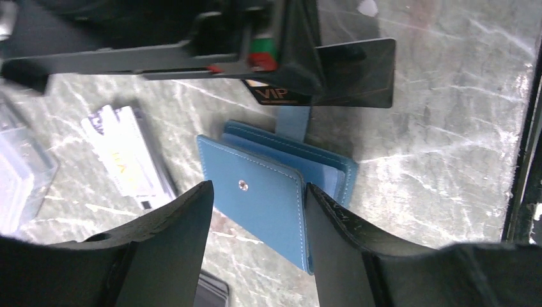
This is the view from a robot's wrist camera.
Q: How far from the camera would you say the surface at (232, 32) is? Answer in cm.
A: ~6.6 cm
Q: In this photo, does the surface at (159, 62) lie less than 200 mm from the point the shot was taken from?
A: yes
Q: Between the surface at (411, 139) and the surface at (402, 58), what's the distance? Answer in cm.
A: ~4.6 cm
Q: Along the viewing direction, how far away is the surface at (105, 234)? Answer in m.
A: ~0.078 m
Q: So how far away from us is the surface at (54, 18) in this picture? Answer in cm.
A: ~7.9 cm
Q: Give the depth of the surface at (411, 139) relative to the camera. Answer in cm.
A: ~15.9 cm
